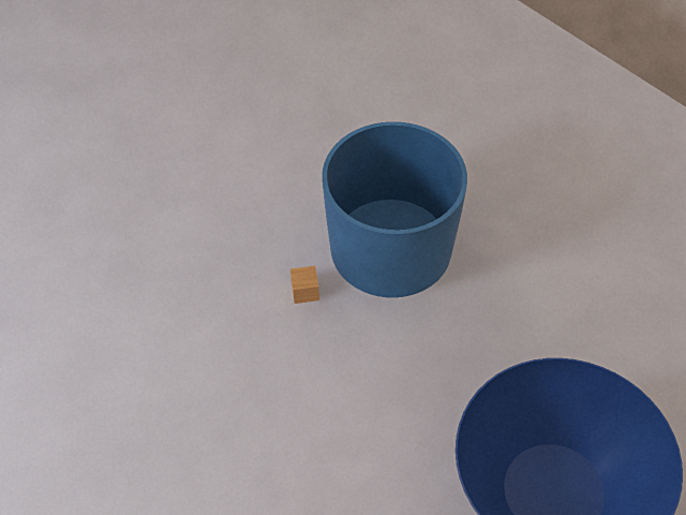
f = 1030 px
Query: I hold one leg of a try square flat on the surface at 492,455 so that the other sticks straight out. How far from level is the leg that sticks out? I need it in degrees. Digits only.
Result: 39
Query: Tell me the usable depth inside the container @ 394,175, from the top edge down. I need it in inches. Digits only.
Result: 3
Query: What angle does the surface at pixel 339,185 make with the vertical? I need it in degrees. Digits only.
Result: 3
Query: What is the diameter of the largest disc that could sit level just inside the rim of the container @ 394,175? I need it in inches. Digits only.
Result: 4
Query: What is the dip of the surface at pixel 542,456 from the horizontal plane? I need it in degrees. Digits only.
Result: 0
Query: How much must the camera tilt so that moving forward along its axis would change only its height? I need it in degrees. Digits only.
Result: 35
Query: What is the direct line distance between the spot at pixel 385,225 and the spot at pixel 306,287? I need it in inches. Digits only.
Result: 4
